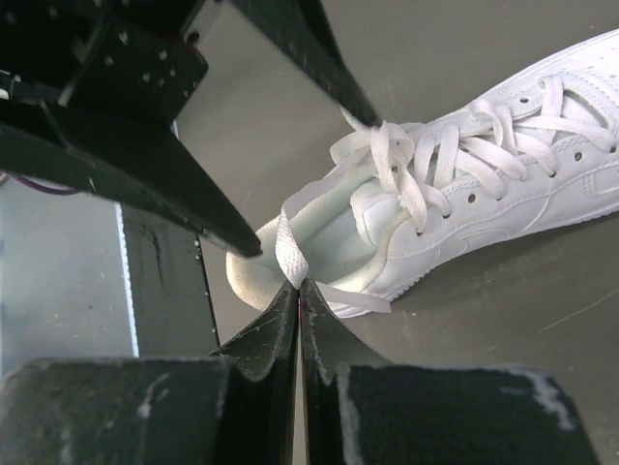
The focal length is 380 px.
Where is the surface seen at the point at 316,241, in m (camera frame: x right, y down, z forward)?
(0.005, 0.004, 0.257)

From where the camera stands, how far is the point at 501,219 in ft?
0.587

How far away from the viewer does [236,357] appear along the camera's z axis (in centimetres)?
7.5

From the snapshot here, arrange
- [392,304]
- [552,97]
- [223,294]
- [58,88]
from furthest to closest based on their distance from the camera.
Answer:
[223,294] → [392,304] → [552,97] → [58,88]

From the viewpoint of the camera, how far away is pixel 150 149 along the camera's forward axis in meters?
0.155

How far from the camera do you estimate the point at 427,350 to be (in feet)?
0.865

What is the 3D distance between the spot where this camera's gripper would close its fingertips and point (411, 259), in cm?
6.1

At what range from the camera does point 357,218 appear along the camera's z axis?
0.191 meters

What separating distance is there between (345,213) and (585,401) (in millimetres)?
175

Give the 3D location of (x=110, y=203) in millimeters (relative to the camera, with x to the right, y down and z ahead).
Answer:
(-261, -42, 494)

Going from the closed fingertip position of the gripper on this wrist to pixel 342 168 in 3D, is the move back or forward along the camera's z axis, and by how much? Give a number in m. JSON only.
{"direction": "forward", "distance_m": 0.035}

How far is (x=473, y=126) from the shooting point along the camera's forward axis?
0.596ft

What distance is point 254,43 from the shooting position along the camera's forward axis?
0.399m

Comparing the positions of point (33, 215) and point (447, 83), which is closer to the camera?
point (447, 83)

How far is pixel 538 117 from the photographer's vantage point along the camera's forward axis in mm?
178

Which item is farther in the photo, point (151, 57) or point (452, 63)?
point (452, 63)

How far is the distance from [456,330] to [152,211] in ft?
0.685

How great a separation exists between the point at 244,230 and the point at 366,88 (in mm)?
214

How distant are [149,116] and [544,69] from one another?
20.5cm

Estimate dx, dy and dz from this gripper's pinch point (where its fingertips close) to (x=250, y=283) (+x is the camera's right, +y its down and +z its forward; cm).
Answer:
(-2.9, 0.7, 6.5)

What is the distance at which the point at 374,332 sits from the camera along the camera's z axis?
11.25 inches

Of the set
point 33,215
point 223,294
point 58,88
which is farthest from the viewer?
point 33,215

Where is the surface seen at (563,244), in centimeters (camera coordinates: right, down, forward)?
(15.5, 0.5, 22.9)

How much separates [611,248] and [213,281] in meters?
0.322

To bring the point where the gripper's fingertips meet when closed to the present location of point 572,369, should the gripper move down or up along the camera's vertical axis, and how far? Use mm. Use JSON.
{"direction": "down", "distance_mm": 58}

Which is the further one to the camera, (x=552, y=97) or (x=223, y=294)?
(x=223, y=294)
